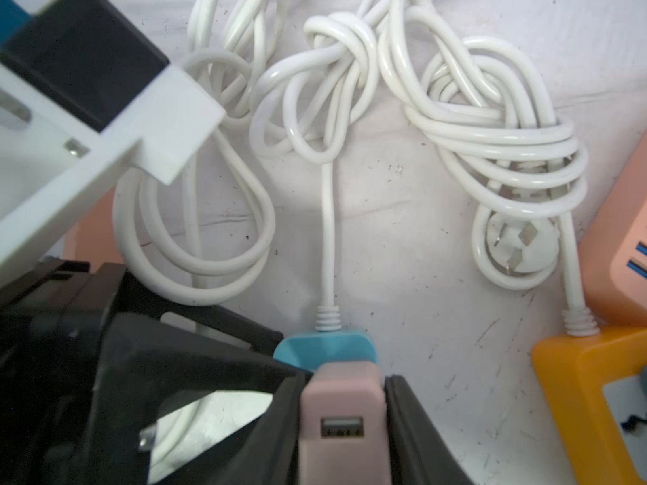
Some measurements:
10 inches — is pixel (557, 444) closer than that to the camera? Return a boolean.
true
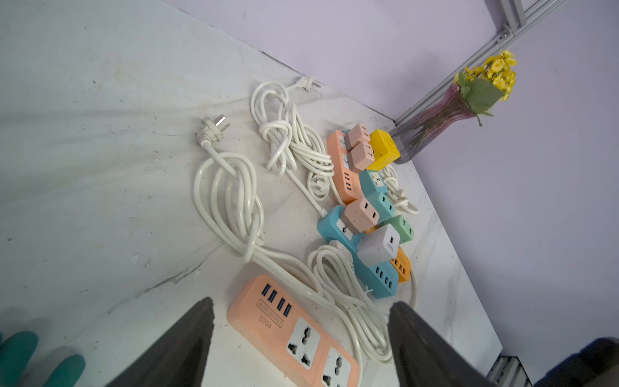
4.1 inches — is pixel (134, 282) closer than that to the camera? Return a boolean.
false
